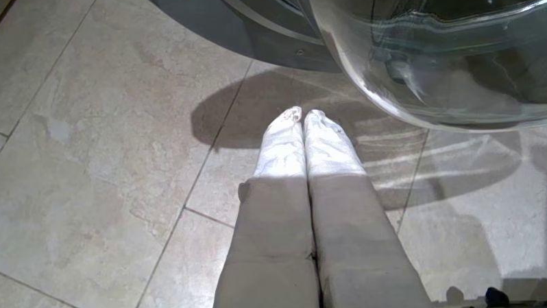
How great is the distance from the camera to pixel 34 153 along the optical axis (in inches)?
31.22

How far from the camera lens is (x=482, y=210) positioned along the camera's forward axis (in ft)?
2.503

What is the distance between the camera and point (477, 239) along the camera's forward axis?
0.748 m

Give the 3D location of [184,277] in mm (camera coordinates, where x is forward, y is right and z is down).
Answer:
(729, -148, 203)

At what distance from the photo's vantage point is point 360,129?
81.2 cm

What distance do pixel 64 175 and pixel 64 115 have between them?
0.114 m

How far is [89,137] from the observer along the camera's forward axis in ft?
2.624

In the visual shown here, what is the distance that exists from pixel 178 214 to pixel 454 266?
0.467 m

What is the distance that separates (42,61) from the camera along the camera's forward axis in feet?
2.774

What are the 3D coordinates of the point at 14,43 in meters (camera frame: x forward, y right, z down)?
(0.858, -0.511, -0.217)

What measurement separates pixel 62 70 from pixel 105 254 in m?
0.366

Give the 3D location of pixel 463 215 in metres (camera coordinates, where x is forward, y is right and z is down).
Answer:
(0.761, 0.319, 0.104)

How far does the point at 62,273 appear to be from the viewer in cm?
73.1

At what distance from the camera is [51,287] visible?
2.376ft

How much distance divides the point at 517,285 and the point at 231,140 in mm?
528

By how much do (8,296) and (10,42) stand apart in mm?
482

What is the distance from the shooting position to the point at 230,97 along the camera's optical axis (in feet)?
2.683

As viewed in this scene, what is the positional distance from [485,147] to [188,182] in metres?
0.527
